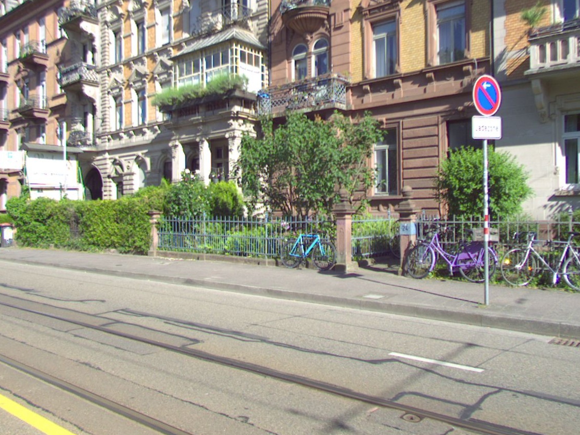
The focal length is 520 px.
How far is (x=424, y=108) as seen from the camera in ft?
56.6

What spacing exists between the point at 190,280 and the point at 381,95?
10248mm

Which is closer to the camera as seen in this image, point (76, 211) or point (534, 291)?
point (534, 291)

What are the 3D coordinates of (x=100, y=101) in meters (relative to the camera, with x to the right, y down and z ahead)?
(-11.03, -6.58, 29.31)

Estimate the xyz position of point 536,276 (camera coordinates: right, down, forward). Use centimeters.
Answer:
(440, 102, 951)

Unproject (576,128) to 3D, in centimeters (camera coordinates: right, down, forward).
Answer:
(812, -246, 1508)

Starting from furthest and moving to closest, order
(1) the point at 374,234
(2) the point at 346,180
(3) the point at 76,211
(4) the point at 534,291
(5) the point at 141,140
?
(5) the point at 141,140 > (3) the point at 76,211 > (2) the point at 346,180 > (1) the point at 374,234 > (4) the point at 534,291

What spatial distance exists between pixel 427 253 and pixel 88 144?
82.0 ft

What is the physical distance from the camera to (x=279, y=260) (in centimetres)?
1337

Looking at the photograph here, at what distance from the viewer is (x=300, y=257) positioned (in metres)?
12.7

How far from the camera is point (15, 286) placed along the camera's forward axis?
10962mm

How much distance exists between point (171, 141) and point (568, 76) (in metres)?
15.0

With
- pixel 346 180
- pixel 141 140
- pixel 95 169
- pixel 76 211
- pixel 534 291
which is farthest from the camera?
pixel 95 169

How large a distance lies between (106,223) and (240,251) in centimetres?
651

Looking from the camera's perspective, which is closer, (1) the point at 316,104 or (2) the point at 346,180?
(2) the point at 346,180

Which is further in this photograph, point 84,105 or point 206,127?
point 84,105

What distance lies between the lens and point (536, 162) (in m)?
15.1

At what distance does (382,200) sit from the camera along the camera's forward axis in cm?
1826

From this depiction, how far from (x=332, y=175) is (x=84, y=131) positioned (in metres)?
21.5

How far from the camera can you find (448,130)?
17.0 metres

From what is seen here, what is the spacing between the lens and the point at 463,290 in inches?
363

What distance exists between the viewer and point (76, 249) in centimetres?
1967

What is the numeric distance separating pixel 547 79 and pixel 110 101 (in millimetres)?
22695
